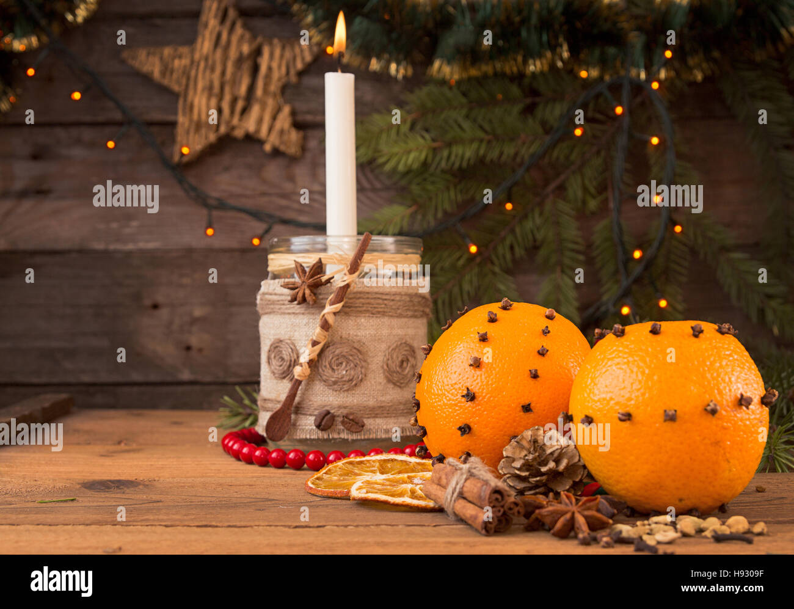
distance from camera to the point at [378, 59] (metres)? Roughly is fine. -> Approximately 0.85 m.
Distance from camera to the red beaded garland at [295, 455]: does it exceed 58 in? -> Nope.
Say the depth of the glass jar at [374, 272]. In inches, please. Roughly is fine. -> Its depth is about 27 in.
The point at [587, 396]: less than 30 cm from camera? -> Nope.
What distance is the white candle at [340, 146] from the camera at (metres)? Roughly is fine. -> Roughly 0.70 m.
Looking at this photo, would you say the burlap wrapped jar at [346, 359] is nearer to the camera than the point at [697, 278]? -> Yep.
